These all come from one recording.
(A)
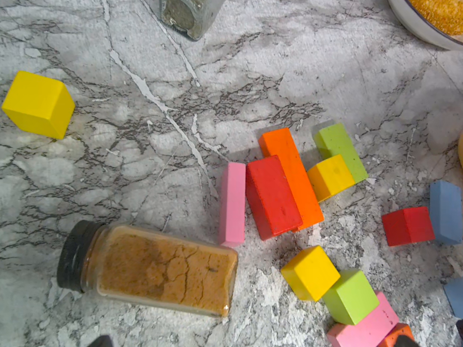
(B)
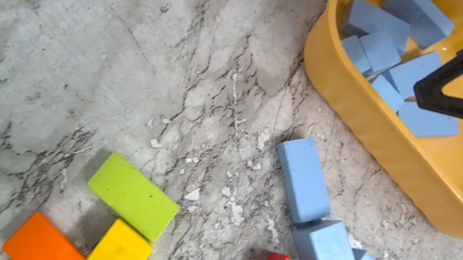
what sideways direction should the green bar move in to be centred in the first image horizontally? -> Left
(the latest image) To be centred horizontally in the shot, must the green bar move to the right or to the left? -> Right
